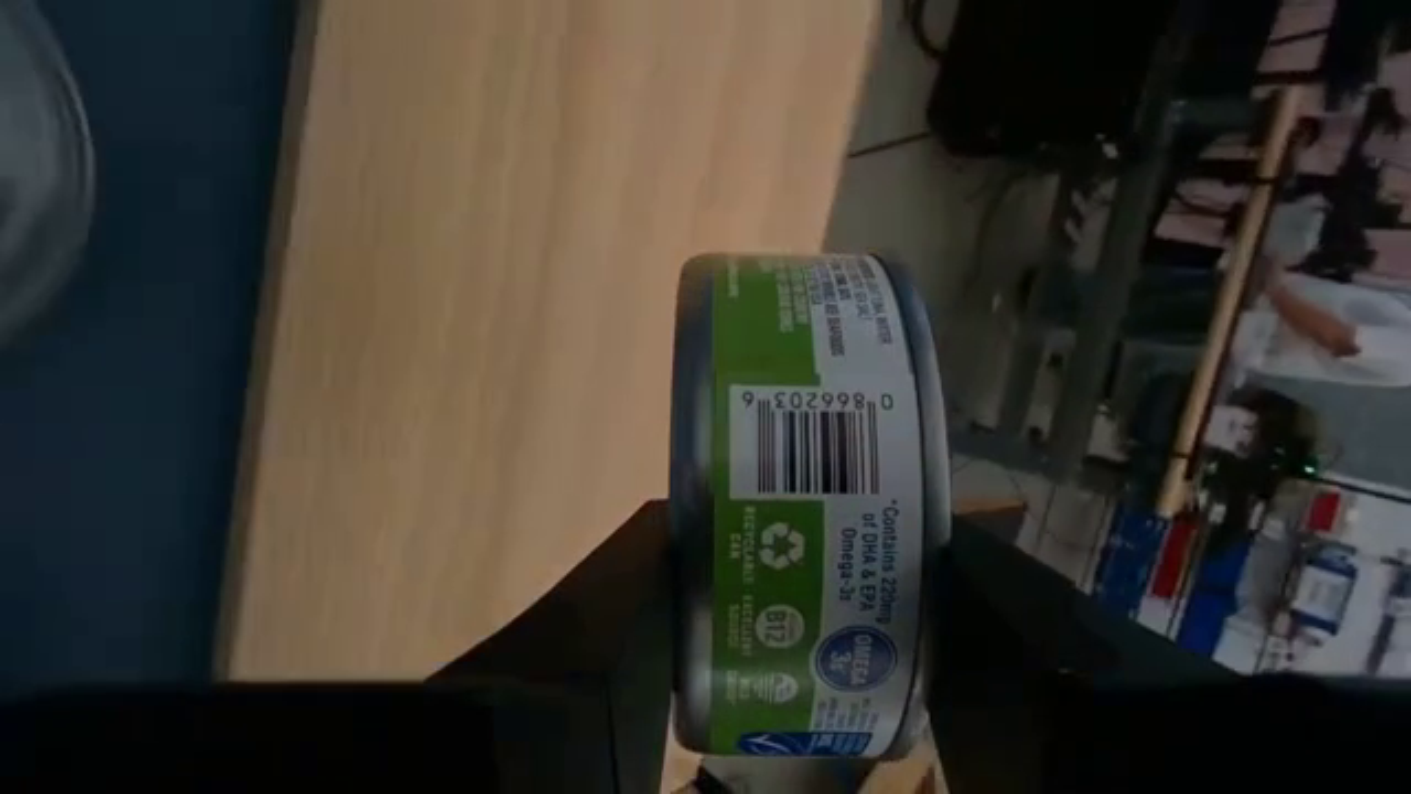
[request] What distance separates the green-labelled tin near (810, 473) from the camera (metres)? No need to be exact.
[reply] 0.08 m
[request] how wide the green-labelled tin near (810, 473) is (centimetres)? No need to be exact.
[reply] 3 cm
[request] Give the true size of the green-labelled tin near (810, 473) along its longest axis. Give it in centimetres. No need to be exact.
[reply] 7 cm
